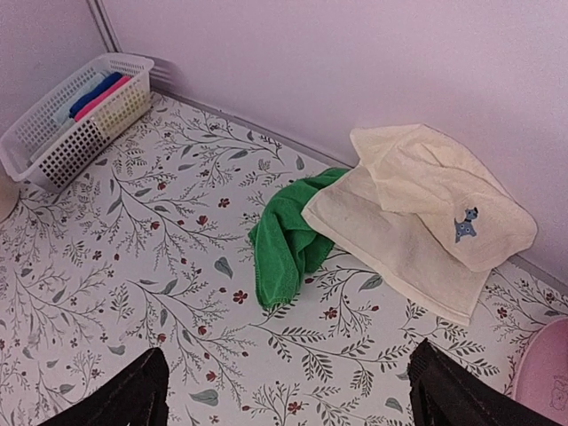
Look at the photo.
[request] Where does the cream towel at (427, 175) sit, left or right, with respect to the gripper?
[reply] I'd say right.
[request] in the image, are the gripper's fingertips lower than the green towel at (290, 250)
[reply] Yes.
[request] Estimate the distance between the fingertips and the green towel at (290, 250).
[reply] Distance is 25.0 centimeters.
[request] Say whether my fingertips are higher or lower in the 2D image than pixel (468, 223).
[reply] In the 2D image, the fingertips appear lower than pixel (468, 223).
